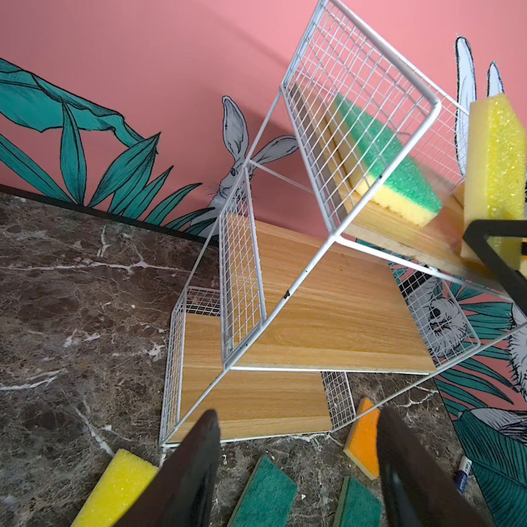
To bring the tool in line with the green sponge seen at (x=267, y=498), nudge it left.
Measured along the approach axis, the fingertips are short of the green sponge seen at (x=267, y=498) by 17.0 centimetres.
